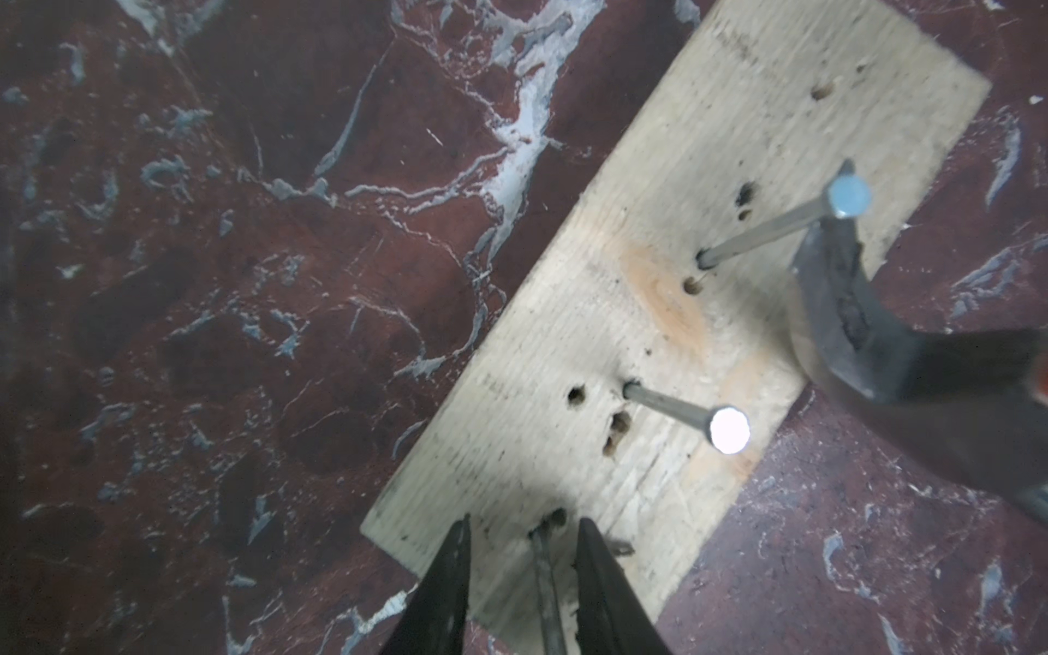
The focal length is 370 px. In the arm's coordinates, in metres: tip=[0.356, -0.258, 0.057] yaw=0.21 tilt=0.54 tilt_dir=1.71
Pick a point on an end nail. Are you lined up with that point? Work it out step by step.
End nail: at (545, 572)
Where the gripper would land: (522, 527)
Gap right in the image ≈ 0.004 m
Gap up in the image ≈ -0.003 m
Image right, in the arm's axes = (cos(yaw), sin(yaw)) = (cos(0.21), sin(0.21)) = (0.978, 0.208)
Image up, in the arm's axes = (-sin(yaw), cos(yaw)) = (-0.208, 0.978)
Move = gap right × image right + gap up × image up = 0.004 × (0.978, 0.208) + (-0.003) × (-0.208, 0.978) = (0.005, -0.002) m
Goal = tip + move = (0.356, -0.258) + (0.005, -0.002) = (0.361, -0.260) m
Length of the move = √(0.005² + (-0.002)²) = 0.005 m
Lined up (within 0.02 m)? 0.005 < 0.02, so yes
